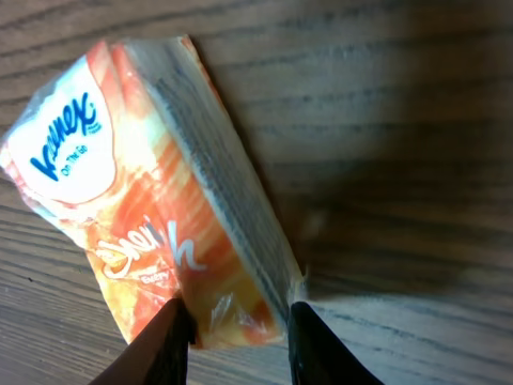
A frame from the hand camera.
How far is the orange-and-white tissue pack from the end of the gripper fingers? around 0.042 metres
